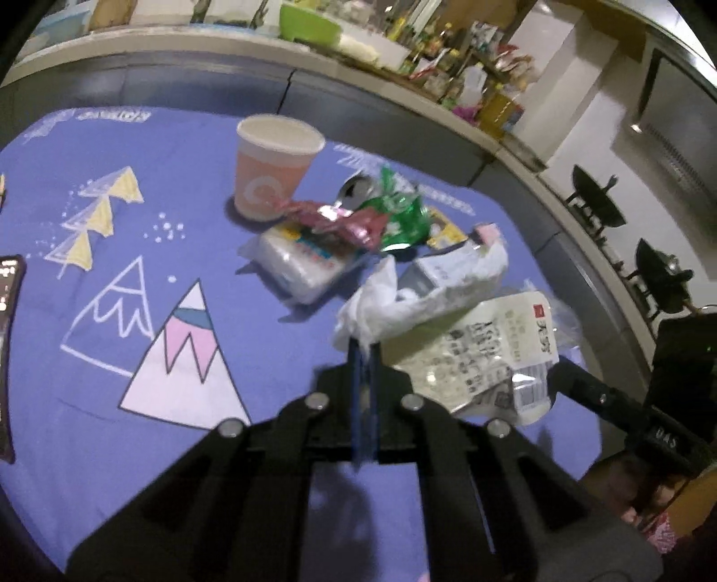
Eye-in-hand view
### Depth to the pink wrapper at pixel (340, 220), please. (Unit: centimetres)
19.7

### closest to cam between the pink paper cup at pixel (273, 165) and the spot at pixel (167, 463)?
spot at pixel (167, 463)

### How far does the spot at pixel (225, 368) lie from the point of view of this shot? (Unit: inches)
6.1

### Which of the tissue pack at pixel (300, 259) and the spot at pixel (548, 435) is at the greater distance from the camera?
spot at pixel (548, 435)

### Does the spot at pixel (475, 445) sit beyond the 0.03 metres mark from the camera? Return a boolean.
true

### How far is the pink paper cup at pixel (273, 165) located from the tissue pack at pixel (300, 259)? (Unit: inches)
3.0

